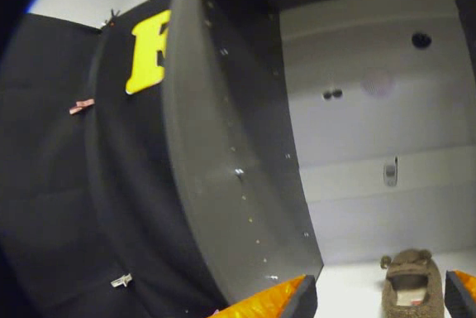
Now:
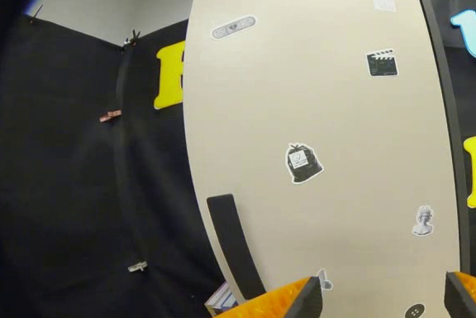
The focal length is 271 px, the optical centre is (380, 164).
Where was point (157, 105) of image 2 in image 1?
[130, 89]
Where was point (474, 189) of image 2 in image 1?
out of view
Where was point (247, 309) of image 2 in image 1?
on the gripper
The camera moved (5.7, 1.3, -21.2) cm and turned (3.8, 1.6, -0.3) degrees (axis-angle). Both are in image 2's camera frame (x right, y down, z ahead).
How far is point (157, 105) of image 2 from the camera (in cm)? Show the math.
Match in image 1: (130, 89)
Lens distortion: too large to triangulate
Depth by eye ≈ 72.3 cm
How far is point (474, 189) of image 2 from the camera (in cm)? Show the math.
Match in image 1: out of view, so can't triangulate
Depth by eye ≈ 96.0 cm
